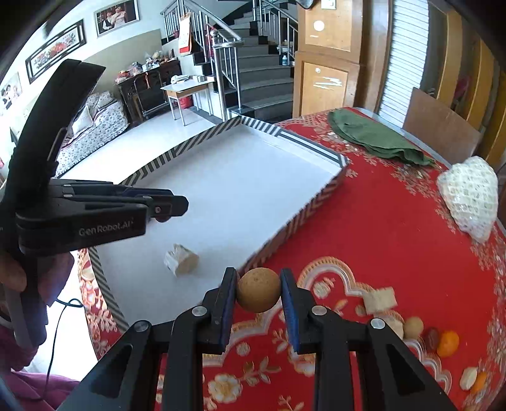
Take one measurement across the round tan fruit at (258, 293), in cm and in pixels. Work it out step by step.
Real span ≈ 2.7 cm
Endpoints: (258, 267), (258, 313)
Span in the image = 313 − 267 = 46 px
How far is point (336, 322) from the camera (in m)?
0.07
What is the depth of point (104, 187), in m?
0.13
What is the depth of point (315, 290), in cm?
17.6
